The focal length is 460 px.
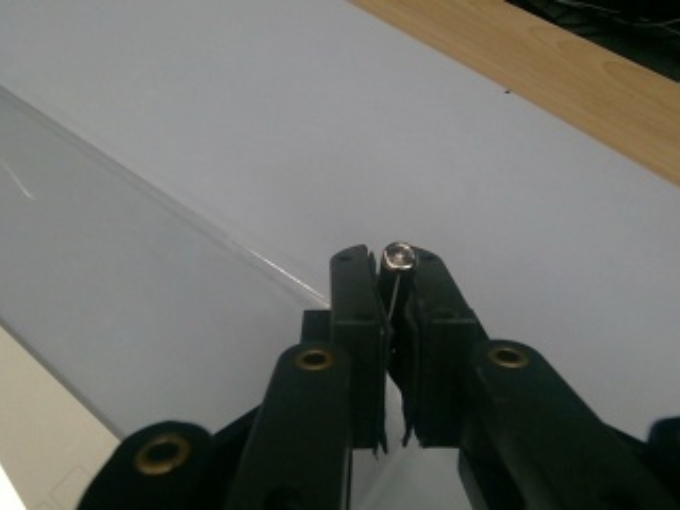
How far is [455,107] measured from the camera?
0.667 ft

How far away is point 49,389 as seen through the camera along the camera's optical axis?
0.131 m

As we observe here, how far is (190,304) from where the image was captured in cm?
14.7

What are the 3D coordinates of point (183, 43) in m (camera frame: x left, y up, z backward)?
(0.076, 0.104, -0.226)

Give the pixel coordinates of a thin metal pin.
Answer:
[398,258]

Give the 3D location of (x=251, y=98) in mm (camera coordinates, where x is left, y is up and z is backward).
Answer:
(39, 69, -204)

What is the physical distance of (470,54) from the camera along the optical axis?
25.8 cm

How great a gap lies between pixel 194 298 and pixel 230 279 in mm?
13

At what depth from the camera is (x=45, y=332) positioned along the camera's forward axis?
141 millimetres

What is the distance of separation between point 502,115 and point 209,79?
0.132 meters

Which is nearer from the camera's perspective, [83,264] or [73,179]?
[83,264]

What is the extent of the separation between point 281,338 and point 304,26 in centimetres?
17.1

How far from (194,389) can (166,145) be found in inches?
4.06

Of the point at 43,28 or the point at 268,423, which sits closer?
the point at 268,423

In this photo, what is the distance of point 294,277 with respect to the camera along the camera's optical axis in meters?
0.154

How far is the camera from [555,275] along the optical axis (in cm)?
15.7

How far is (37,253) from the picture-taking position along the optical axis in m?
0.157

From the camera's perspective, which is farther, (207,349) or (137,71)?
(137,71)
